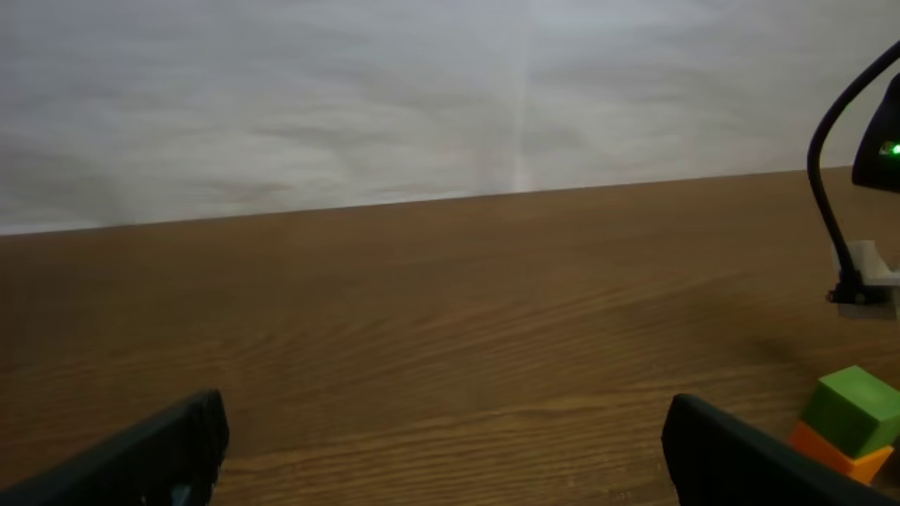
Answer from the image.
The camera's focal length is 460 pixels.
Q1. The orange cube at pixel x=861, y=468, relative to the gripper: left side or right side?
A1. right

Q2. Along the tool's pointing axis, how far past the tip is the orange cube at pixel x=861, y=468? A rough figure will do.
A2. approx. 0.09 metres

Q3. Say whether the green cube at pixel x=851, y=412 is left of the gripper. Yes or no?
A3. no

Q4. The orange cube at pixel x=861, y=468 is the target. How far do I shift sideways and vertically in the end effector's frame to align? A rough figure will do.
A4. right by 0.20 metres; down by 0.12 metres

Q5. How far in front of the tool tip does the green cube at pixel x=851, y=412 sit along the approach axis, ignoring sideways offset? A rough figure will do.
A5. approx. 0.10 metres

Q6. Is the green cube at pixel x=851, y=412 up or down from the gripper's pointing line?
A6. down

